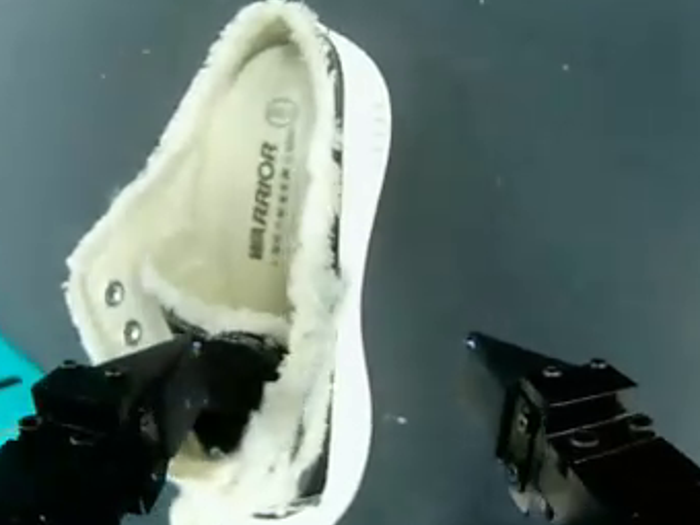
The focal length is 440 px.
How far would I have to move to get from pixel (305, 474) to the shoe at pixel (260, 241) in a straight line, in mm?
102mm
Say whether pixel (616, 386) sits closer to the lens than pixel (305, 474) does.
Yes
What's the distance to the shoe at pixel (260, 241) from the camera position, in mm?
186mm
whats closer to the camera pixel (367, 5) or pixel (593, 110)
Pixel (593, 110)
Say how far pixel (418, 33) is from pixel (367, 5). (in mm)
30mm
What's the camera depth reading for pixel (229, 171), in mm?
180mm
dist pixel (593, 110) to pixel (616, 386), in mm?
129mm
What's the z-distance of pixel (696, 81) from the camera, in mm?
136mm
